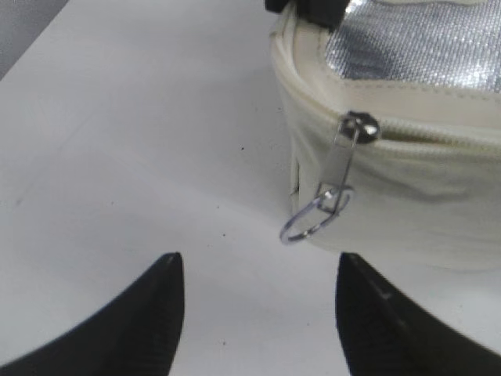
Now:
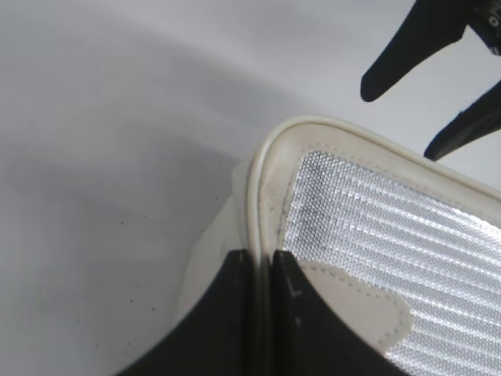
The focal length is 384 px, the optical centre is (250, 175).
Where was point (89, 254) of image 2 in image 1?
[237, 64]
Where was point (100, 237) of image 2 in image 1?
[245, 53]
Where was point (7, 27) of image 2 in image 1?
out of view
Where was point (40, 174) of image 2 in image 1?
[201, 18]
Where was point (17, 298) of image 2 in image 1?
[190, 90]
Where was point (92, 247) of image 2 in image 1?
[239, 59]
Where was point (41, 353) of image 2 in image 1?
[208, 122]
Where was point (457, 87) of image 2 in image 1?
out of view
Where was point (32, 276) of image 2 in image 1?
[199, 77]
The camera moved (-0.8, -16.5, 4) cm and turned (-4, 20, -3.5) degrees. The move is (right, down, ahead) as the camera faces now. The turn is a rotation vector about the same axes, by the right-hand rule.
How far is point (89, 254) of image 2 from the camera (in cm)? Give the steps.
Same point in image 1: (237, 64)
Lens distortion: small
Corrected for the turn = (237, 64) rotated by (4, -20, 3.5) degrees = (102, 19)
Disparity in y = 19 - 254 = -235 px
Pixels from centre = 19 - 175 = -156 px
Depth = (focal length · move down - pixels from centre · move ahead) / disparity = (384 · (-16.5) - (-156) · 4) / (-235) = (-6336 - (-624)) / (-235) = -5712 / (-235) = 24.3 cm
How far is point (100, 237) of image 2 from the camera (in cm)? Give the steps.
Same point in image 1: (245, 53)
Lens distortion: small
Corrected for the turn = (245, 53) rotated by (4, -20, 3.5) degrees = (112, 9)
Disparity in y = 9 - 237 = -228 px
Pixels from centre = 9 - 175 = -166 px
Depth = (focal length · move down - pixels from centre · move ahead) / disparity = (384 · (-16.5) - (-166) · 4) / (-228) = (-6336 - (-664)) / (-228) = -5672 / (-228) = 24.9 cm
